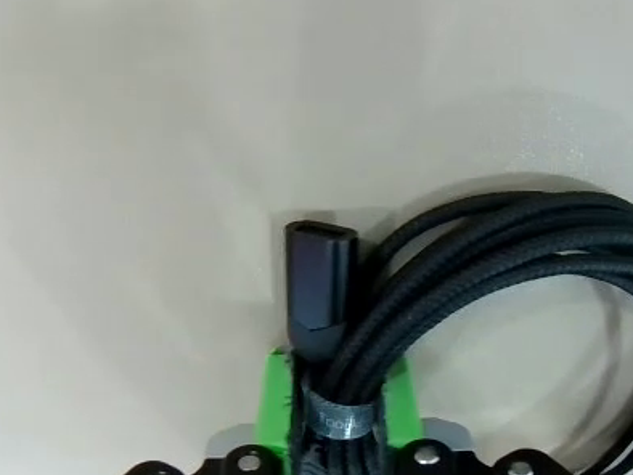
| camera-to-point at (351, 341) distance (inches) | 5 |
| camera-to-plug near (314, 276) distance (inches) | 5 |
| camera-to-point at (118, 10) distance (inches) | 5 |
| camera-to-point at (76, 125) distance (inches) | 5 |
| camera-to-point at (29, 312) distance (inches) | 6 |
